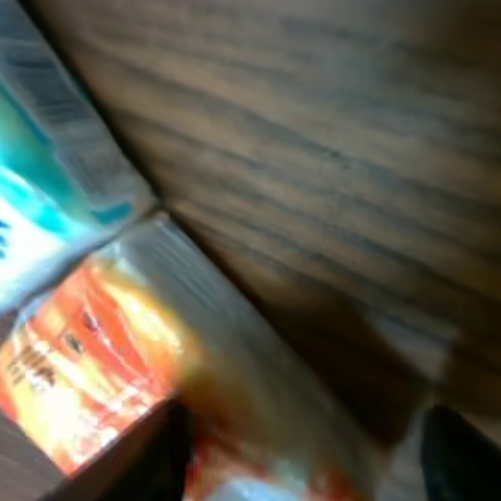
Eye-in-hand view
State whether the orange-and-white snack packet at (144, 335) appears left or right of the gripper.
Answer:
From what I can see, left.
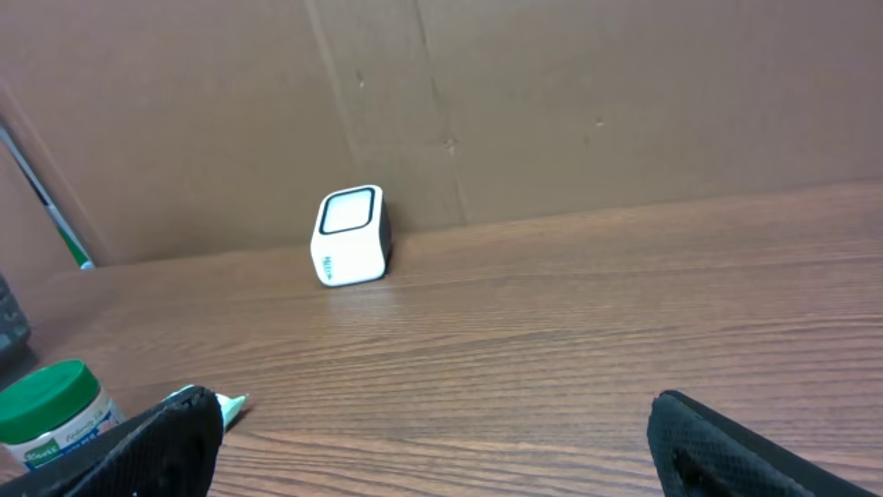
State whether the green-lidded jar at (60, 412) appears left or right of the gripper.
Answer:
From what I can see, left.
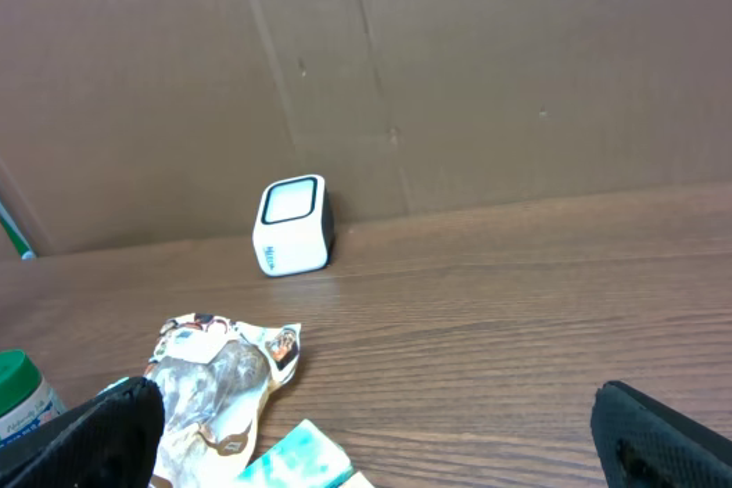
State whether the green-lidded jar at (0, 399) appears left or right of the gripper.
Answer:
From what I can see, left.
